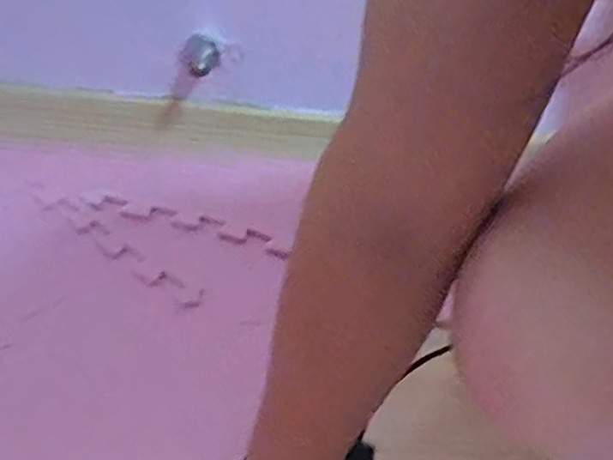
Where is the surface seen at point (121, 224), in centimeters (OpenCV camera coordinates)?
(-20.4, -0.6, 68.8)

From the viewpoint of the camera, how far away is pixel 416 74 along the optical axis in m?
0.294

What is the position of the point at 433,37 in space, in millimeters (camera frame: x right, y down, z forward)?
(58, -88, 286)

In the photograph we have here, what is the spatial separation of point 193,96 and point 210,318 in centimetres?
30.1

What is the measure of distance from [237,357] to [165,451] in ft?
0.367

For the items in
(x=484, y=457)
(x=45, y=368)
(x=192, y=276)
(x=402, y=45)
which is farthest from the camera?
(x=192, y=276)

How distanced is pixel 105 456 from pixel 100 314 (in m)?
0.133

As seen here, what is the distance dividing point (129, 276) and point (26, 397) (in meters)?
0.143

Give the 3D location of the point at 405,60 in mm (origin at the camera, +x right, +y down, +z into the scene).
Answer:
(46, -79, 290)

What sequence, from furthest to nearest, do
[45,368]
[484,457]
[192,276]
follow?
1. [192,276]
2. [45,368]
3. [484,457]

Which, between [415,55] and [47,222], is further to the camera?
[47,222]

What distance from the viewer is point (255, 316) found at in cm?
63.0

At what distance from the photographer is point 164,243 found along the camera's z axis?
0.663 m

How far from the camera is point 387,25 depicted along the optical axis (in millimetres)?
281

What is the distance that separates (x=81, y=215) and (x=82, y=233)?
34mm

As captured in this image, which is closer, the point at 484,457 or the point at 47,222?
the point at 484,457

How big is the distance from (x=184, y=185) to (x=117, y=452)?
328mm

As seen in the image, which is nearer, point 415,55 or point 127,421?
point 415,55

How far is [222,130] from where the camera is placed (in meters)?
0.802

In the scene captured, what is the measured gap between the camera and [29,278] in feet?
1.986

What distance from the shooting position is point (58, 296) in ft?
1.936

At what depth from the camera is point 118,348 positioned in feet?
1.915

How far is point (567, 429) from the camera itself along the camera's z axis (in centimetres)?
28.3
